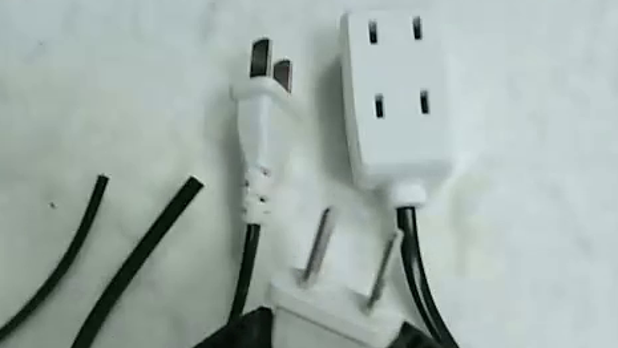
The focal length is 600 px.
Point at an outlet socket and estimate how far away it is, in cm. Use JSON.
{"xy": [395, 104], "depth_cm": 15.9}
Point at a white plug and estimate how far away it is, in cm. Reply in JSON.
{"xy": [316, 318], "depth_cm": 12.1}
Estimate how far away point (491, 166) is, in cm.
17.2
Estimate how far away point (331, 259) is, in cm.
17.3
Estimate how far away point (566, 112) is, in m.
0.172
